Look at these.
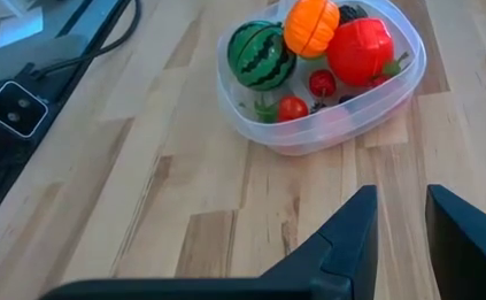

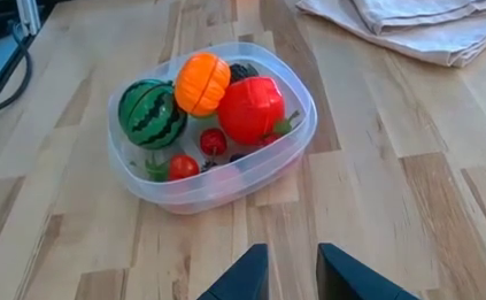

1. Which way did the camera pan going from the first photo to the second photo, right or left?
Right.
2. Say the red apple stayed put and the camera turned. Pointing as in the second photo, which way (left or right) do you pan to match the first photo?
Left.
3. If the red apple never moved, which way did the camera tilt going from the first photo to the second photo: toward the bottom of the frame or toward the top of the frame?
Toward the top of the frame.
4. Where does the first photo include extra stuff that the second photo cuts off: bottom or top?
Bottom.
